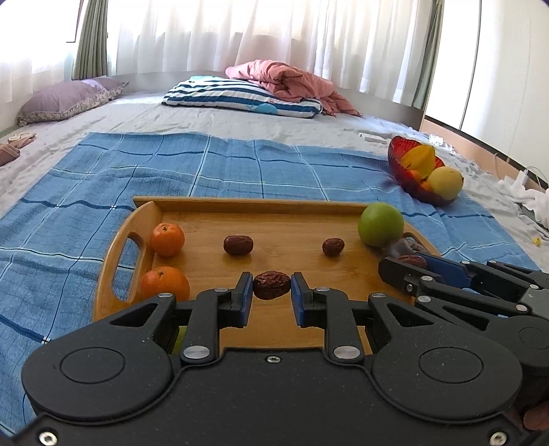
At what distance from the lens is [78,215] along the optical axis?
27.2 centimetres

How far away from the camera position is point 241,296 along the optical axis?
0.106 meters

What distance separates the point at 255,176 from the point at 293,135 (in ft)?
1.271

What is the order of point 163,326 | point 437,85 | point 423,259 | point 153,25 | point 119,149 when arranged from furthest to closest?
point 437,85, point 153,25, point 119,149, point 423,259, point 163,326

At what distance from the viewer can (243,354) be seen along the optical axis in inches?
2.37

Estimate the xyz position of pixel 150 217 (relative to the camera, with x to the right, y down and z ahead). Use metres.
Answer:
(-0.144, 0.001, 0.277)

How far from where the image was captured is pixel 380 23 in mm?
1257

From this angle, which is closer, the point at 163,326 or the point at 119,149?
the point at 163,326

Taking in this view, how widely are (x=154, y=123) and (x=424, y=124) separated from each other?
1.666m

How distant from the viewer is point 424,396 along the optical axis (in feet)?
0.126

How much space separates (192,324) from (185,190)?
31.3 centimetres

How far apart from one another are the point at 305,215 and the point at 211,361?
1.002 ft

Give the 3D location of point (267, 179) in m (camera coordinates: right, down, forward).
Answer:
(-0.011, -0.064, 0.443)

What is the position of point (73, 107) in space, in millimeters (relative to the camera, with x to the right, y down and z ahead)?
(-891, -485, 797)

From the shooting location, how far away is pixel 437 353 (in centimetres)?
5.1

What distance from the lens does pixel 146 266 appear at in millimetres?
226

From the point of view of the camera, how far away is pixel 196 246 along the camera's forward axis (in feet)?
0.884

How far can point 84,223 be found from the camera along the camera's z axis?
26.8cm

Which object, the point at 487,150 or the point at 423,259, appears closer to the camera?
the point at 423,259

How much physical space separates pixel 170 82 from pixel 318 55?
94.4 cm

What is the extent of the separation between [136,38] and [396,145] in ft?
5.239

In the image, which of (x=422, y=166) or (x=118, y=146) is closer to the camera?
(x=118, y=146)

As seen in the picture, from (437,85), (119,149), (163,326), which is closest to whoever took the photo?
(163,326)
